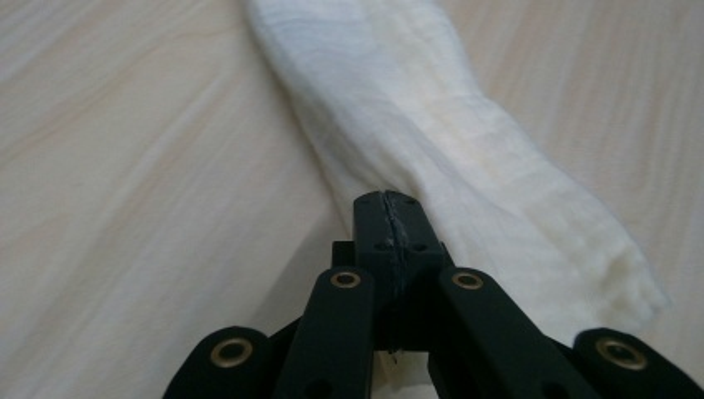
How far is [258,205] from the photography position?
12.0cm

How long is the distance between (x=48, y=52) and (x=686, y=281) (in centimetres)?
24.4

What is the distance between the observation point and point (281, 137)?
130 millimetres

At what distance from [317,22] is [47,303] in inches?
5.04

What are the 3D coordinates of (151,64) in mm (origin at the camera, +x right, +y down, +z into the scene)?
(-77, -52, 137)

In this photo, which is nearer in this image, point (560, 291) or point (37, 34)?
point (560, 291)

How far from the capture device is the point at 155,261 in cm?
11.0

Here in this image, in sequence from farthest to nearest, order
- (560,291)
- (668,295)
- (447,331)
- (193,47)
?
(193,47), (668,295), (560,291), (447,331)

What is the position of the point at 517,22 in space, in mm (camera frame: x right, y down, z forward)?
(74, -80, 162)

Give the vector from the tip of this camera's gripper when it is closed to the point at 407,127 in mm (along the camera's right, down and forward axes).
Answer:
(8, -30, -1)

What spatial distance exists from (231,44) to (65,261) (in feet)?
0.316

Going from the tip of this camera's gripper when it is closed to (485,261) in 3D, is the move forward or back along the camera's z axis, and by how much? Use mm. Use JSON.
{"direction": "back", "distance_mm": 18}

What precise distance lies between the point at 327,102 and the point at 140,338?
89 millimetres

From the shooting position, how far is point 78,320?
103 millimetres

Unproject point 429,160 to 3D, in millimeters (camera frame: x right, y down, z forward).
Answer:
(22, -11, 105)

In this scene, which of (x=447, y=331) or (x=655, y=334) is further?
(x=655, y=334)

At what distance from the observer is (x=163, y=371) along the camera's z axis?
10.0 cm

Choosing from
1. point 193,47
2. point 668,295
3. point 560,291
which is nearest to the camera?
point 560,291

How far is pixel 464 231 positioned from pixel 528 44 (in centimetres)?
10.9

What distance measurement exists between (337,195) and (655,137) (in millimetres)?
134

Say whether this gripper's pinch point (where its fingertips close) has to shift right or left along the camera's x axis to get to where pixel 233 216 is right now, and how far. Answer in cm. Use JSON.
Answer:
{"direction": "left", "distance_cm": 4.8}

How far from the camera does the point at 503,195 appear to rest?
108 mm

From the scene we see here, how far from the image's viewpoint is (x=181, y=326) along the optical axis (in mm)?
104

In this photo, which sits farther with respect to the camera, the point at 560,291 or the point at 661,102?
the point at 661,102

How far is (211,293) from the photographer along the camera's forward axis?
0.108 m

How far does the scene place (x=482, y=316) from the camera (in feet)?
0.203

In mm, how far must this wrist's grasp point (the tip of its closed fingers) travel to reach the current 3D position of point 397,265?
37
